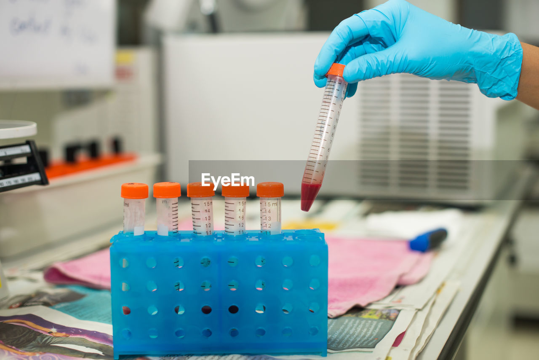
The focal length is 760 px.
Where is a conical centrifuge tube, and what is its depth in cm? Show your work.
Position in the image: (323, 135)
Endpoints: (304, 210), (341, 64)
Size in the image = √((341 − 304)² + (210 − 64)²) = 151 px
Physical size ≈ 12.3 cm
Depth = focal length × physical size / size in the image = 760 × 12.3 / 151 = 61.9 cm
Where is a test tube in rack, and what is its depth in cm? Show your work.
Position in the image: (270, 206)
Endpoints: (270, 181), (270, 234)
Size in the image = 234 − 181 = 53 px
Physical size ≈ 4.2 cm
Depth = focal length × physical size / size in the image = 760 × 4.2 / 53 = 60.2 cm
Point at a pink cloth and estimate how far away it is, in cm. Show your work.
Position in the image: (346, 271)
Endpoints: (44, 276), (427, 271)
Size in the image = √((427 − 44)² + (276 − 271)²) = 383 px
Physical size ≈ 37.8 cm
Depth = focal length × physical size / size in the image = 760 × 37.8 / 383 = 75.0 cm
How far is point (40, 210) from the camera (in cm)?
83.0
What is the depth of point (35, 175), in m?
0.682
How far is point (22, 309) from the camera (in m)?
0.675
